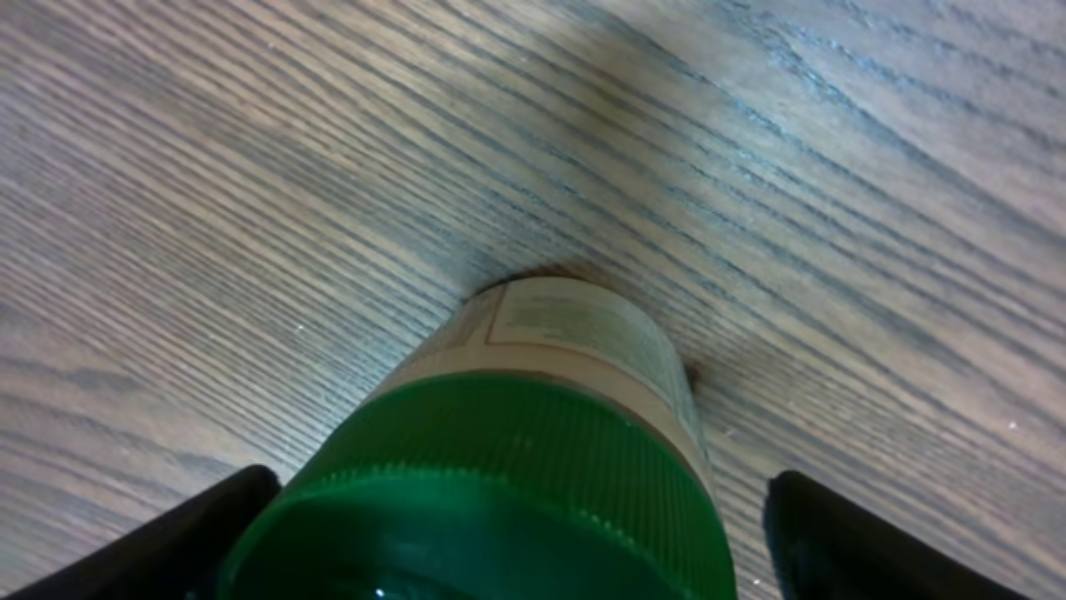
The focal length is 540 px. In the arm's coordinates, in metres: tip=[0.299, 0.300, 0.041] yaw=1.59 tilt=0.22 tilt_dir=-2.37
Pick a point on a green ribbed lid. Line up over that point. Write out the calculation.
Green ribbed lid: pixel (487, 490)
Where the gripper would land: (556, 382)
Offset right in the picture ≈ 0.002 m
Offset up in the picture ≈ 0.027 m, ignoring height (the point only appears below the landing spot because of the viewpoint)
Picture right, in the arm's axes = (cos(yaw), sin(yaw)) = (cos(1.59), sin(1.59)) = (-0.019, 1.000)
Picture up, in the arm's axes = (-sin(yaw), cos(yaw)) = (-1.000, -0.019)
Move = offset right × picture right + offset up × picture up = 0.002 × (-0.019, 1.000) + 0.027 × (-1.000, -0.019) = (-0.027, 0.001) m
Target = tip + move = (0.299, 0.300) + (-0.027, 0.001) = (0.272, 0.301) m
Distance to move = √((-0.027)² + 0.001²) = 0.027 m
Lined up before moving (within 0.02 m)? 0.027 ≥ 0.02, so no
